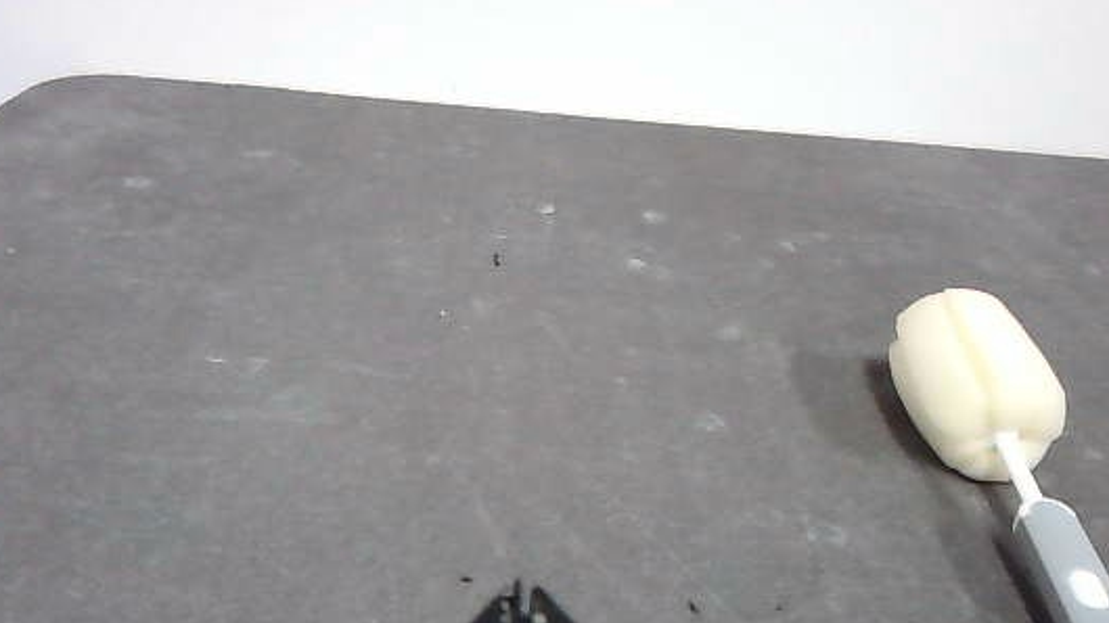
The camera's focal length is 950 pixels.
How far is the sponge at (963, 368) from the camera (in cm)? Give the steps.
Real size ≈ 8.1 cm
Edge pixels: (916, 301), (1031, 465)
Size in the image = √((1031 − 916)² + (465 − 301)²) = 200 px
Depth = focal length × real size / size in the image = 950 × 8.1 / 200 = 38.5 cm
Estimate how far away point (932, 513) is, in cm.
35.3
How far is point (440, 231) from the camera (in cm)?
52.4
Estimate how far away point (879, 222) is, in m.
0.592
